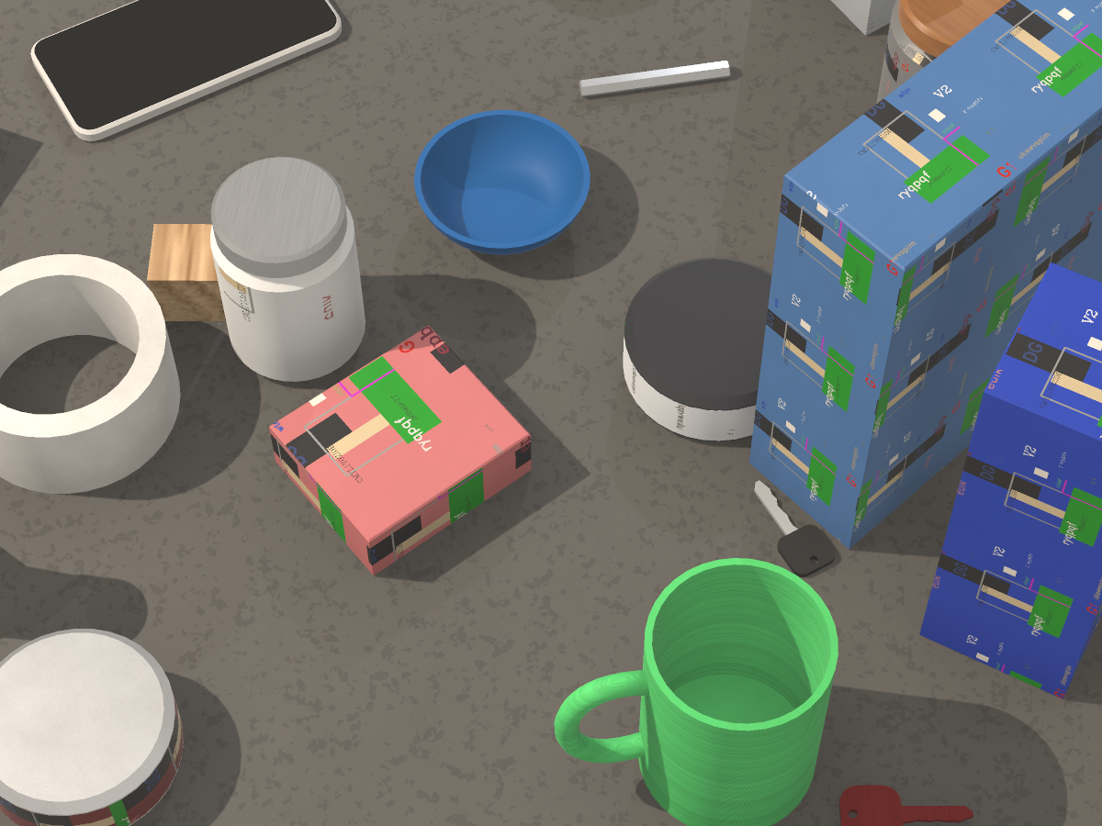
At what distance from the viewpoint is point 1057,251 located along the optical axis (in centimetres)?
101.0

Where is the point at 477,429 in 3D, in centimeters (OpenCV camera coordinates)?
(-3.3, 0.8, 107.1)

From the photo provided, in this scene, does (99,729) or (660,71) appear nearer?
(99,729)

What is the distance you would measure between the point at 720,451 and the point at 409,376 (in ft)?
0.480

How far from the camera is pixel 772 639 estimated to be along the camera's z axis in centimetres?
99.6

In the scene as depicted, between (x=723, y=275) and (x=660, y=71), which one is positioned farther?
(x=660, y=71)

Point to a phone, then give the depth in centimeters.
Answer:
(171, 55), 122.1 centimeters

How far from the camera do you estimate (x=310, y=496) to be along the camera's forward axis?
1.079 meters

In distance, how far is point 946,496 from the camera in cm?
108.7

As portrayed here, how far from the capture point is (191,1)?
1241 mm

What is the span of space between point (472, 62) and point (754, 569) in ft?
1.260

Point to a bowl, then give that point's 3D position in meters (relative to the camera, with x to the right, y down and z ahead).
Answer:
(501, 181), at (-0.024, -0.114, 1.181)

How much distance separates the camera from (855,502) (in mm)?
1039

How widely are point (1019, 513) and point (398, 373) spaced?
0.981 ft

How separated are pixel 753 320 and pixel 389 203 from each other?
0.655 feet

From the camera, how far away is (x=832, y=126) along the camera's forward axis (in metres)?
1.204

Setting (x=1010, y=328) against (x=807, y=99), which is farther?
(x=807, y=99)

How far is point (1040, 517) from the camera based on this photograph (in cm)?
93.1

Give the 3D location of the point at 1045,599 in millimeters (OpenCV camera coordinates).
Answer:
(201, 76, 976)
